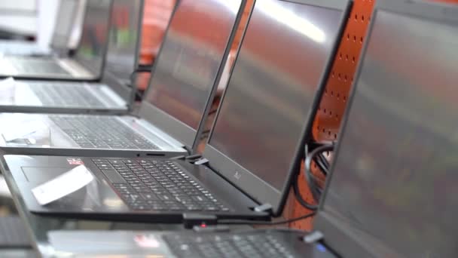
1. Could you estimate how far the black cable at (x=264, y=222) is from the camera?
Around 1.19 m.
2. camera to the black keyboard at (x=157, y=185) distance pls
Around 1.25 m.
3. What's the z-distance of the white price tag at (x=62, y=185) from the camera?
Around 1.15 m.
